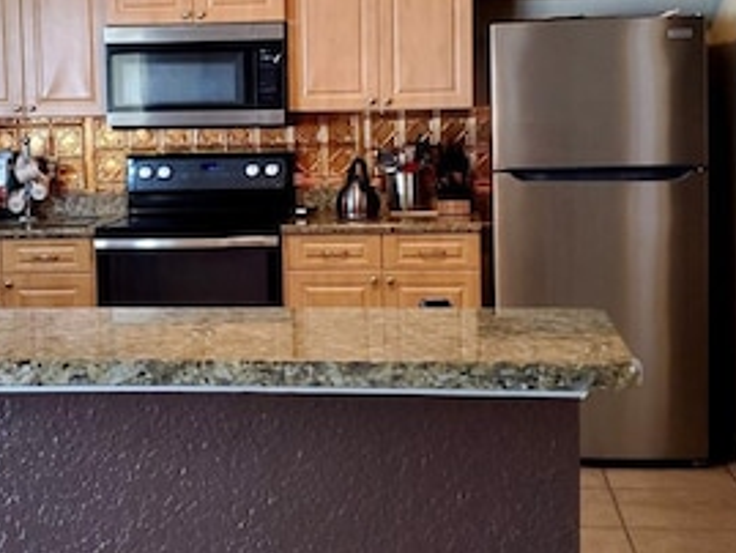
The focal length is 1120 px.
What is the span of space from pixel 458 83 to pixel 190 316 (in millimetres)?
3068

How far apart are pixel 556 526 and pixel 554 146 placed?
2.81 metres

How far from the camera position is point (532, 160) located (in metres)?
4.19

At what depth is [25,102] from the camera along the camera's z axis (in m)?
4.63

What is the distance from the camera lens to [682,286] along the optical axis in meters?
4.24

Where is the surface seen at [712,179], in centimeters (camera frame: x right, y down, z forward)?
(137, -40, 460)

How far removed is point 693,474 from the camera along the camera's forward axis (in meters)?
4.27

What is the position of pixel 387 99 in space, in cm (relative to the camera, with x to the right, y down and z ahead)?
(8, -72, 456)

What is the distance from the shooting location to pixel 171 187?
4.78m

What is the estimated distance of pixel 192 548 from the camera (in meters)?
1.55

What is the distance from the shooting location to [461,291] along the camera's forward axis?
4415mm

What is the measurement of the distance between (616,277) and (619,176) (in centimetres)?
37

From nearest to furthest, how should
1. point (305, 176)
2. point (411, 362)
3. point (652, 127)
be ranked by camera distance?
point (411, 362) < point (652, 127) < point (305, 176)

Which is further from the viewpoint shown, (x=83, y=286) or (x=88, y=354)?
(x=83, y=286)

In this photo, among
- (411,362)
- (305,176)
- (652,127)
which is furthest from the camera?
(305,176)

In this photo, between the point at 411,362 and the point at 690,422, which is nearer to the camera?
the point at 411,362

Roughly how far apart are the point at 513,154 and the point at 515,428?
2792 mm

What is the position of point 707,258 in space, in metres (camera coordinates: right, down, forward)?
(1.24, -0.08, 4.25)

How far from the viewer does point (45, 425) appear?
1526 millimetres

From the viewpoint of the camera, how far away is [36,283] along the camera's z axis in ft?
14.4

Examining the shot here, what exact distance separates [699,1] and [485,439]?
363 centimetres

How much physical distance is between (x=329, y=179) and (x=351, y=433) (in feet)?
11.3

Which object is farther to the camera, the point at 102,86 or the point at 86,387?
the point at 102,86
